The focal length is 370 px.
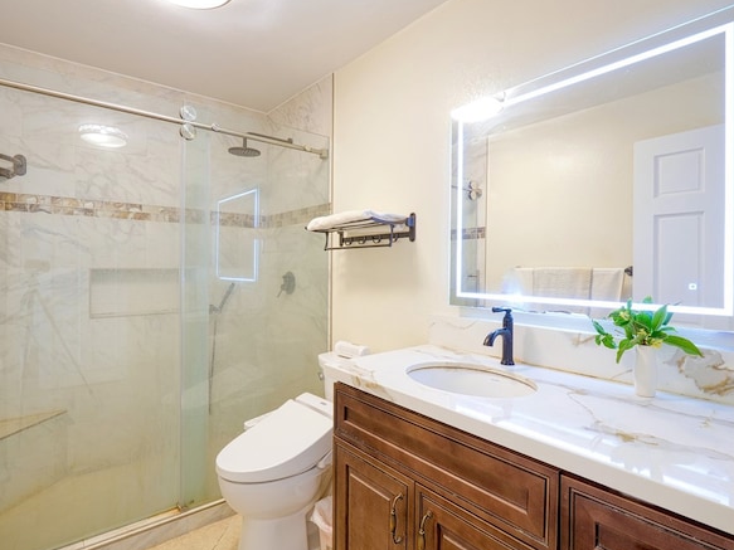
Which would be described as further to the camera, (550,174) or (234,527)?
(234,527)

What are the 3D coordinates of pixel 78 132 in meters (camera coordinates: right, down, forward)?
(-1.54, -0.76, 1.98)

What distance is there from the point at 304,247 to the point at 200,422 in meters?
1.11

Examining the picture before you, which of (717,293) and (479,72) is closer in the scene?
(717,293)

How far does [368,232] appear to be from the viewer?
1894 millimetres

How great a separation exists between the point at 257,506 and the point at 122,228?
1683 mm

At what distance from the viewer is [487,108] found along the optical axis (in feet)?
4.63

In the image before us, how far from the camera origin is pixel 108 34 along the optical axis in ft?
5.94

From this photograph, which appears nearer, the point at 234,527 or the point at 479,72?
the point at 479,72

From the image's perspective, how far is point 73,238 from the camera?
1992 millimetres

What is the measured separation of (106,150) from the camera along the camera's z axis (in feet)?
6.79

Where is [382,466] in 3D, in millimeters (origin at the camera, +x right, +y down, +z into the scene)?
(41, 523, 1022)

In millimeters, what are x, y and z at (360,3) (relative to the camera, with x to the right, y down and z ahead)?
(-27, -1152, 1577)

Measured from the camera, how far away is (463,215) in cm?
149

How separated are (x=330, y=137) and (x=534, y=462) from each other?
1940 mm

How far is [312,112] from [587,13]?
1.55 m

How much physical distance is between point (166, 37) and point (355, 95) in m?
0.96

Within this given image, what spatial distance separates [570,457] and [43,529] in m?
2.30

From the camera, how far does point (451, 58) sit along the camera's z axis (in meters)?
1.53

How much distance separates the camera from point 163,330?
2.18m

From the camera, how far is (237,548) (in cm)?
172

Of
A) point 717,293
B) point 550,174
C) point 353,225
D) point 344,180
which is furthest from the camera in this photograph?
point 344,180

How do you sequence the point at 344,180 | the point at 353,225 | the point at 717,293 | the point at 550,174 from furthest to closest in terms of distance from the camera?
the point at 344,180, the point at 353,225, the point at 550,174, the point at 717,293
